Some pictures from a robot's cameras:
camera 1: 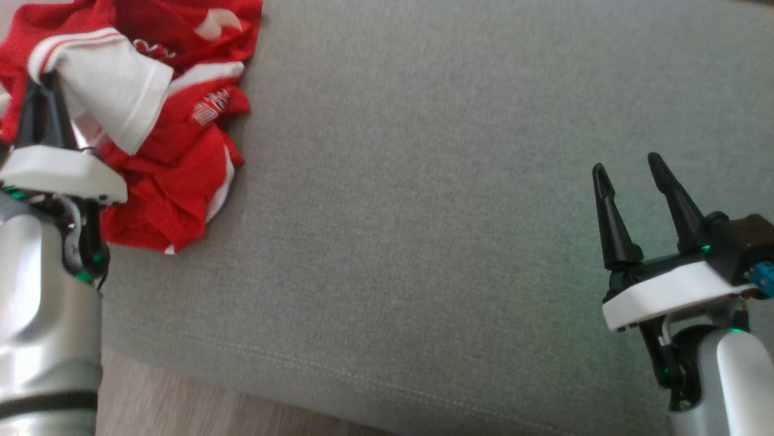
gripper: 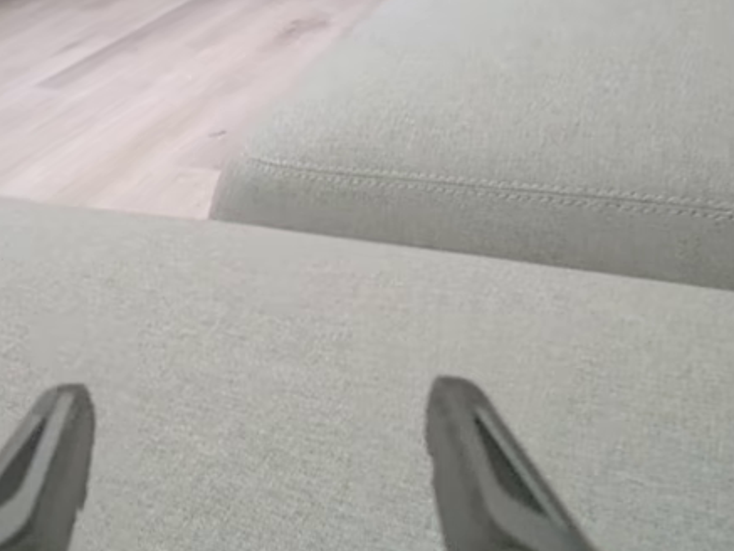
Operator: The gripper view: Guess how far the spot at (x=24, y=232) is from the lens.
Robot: approx. 447 mm
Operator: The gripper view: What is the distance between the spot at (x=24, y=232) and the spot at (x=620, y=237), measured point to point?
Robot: approx. 350 mm
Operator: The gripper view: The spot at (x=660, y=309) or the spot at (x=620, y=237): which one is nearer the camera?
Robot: the spot at (x=660, y=309)
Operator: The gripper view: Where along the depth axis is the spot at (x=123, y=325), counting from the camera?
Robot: approx. 344 mm
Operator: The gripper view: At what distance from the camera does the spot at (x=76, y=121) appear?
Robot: approx. 1634 mm
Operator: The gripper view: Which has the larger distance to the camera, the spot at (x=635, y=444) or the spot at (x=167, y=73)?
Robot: the spot at (x=167, y=73)
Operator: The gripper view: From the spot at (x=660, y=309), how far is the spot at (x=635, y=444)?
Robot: approx. 98 mm
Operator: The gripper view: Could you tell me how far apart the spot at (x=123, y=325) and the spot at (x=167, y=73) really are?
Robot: approx. 1625 mm
